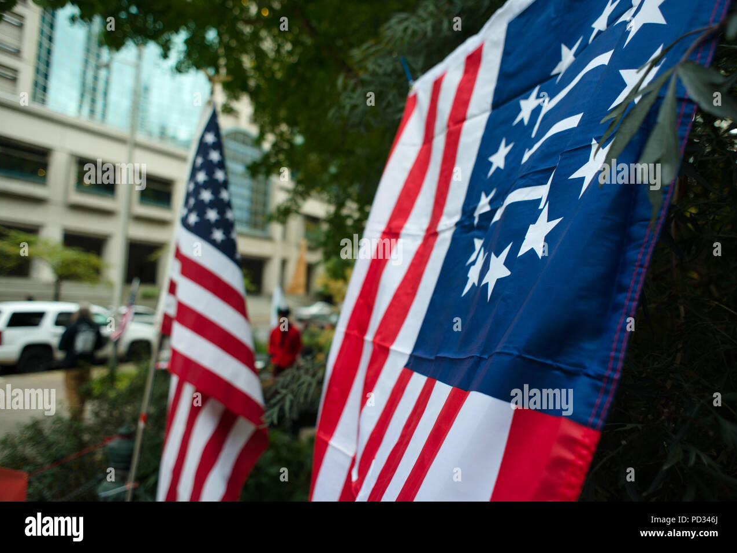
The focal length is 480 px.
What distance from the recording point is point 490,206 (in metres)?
2.15

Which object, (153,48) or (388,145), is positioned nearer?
(388,145)

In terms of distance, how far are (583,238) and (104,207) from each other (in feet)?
87.2

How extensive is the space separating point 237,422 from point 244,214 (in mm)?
29253

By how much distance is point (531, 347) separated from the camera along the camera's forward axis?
4.44ft

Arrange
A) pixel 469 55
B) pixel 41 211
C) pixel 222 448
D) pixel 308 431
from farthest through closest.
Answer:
pixel 41 211 → pixel 308 431 → pixel 222 448 → pixel 469 55

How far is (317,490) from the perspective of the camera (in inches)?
102

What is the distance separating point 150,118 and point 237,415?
20.9m

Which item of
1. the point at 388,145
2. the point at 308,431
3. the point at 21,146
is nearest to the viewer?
the point at 388,145

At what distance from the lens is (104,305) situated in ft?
75.3

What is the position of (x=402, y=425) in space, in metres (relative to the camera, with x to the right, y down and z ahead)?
(0.15, 0.65, 2.10)

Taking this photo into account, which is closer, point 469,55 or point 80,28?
point 469,55

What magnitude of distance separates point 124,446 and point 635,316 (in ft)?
15.5

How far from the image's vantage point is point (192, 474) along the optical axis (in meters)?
3.59

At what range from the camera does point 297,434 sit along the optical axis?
26.7ft

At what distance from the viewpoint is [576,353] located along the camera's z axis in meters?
1.27

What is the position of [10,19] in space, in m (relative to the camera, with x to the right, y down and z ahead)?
(-3.34, -2.40, 4.49)

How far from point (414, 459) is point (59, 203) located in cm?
2397

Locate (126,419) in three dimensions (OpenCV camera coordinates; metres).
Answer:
(-3.33, 1.97, 6.61)

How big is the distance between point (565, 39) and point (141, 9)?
571cm

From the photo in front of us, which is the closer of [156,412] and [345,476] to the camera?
[345,476]

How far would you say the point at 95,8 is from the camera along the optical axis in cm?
499

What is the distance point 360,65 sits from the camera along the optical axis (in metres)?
4.51
